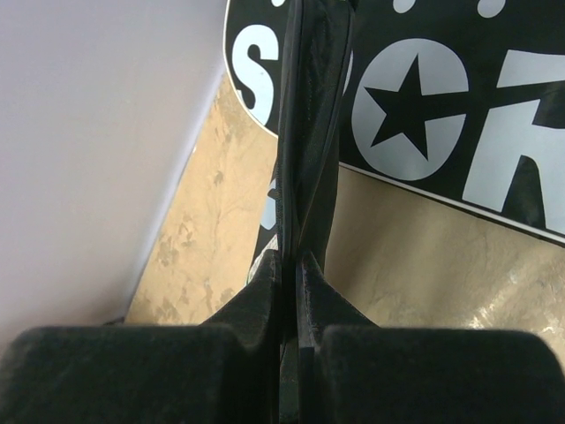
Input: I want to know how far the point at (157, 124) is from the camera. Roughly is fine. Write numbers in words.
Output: fifty centimetres
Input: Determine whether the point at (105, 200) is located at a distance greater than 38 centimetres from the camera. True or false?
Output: true
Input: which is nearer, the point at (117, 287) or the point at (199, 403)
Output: the point at (199, 403)
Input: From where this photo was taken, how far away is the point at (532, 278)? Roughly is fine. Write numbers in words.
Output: twenty-six centimetres
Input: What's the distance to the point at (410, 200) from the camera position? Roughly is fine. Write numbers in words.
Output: thirty-two centimetres
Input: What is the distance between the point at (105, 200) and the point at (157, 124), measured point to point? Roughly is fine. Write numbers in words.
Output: fourteen centimetres
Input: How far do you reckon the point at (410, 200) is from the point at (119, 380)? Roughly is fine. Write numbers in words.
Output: thirty-two centimetres
